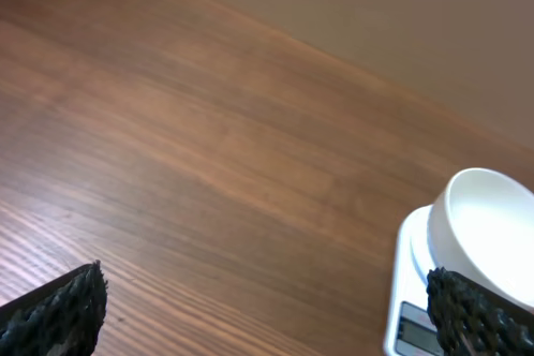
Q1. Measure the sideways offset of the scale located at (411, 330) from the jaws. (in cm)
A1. 14.5 centimetres right, roughly.

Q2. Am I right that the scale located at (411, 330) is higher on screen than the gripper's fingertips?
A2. No.

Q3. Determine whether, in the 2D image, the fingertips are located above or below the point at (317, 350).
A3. In the 2D image, the fingertips are above the point at (317, 350).

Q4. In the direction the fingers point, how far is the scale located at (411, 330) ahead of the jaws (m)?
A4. That'd be 0.182 metres.

